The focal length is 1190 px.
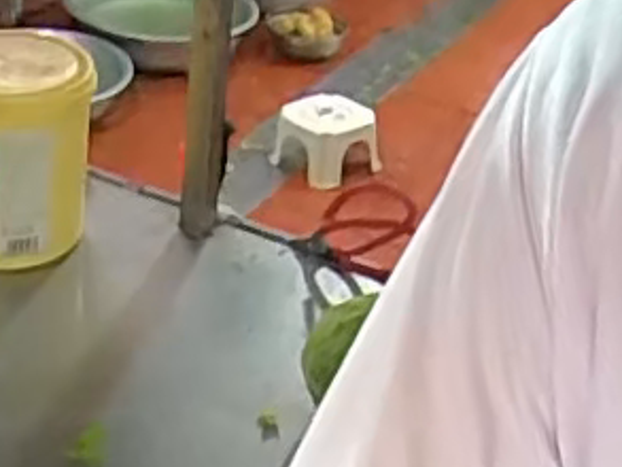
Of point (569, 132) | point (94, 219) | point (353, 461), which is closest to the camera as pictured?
point (569, 132)

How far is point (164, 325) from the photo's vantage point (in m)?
1.25

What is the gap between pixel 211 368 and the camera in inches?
47.95

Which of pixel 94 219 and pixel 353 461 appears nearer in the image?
pixel 353 461

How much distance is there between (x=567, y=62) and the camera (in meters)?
0.29

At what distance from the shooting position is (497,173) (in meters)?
0.29

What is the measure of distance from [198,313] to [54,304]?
0.502ft

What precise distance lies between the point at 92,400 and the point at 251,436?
161 mm

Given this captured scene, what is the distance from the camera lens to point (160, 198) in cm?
143.3

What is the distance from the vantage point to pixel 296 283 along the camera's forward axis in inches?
51.67

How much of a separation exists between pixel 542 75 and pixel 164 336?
0.97 m

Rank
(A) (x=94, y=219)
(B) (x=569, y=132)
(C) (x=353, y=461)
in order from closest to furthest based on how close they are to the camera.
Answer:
(B) (x=569, y=132) < (C) (x=353, y=461) < (A) (x=94, y=219)

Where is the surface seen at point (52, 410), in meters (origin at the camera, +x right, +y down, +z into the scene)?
(-0.238, 0.163, 1.092)

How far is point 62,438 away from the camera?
3.424 feet

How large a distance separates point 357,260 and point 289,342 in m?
0.19

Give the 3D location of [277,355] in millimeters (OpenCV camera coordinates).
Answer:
(-34, 118, 1176)

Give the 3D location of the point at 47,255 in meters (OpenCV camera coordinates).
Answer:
(-0.283, 0.025, 1.266)

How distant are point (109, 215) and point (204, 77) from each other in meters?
0.20

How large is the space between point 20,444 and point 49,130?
1.056 feet

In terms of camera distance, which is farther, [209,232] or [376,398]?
[209,232]

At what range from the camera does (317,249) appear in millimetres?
1354

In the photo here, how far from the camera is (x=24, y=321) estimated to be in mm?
1185
